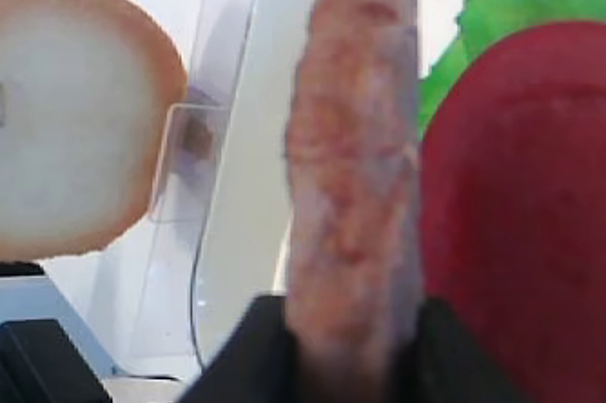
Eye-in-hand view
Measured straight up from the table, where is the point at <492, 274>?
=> 2.8 cm
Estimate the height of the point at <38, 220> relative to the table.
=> 5.1 cm
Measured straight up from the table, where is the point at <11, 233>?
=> 5.9 cm
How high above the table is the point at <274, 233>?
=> 0.0 cm
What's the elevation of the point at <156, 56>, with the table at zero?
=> 2.2 cm
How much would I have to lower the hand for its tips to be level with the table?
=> 8.0 cm
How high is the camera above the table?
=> 15.8 cm
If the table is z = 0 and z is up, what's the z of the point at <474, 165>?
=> 3.0 cm
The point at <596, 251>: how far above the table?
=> 3.0 cm
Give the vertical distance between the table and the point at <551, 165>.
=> 3.1 cm
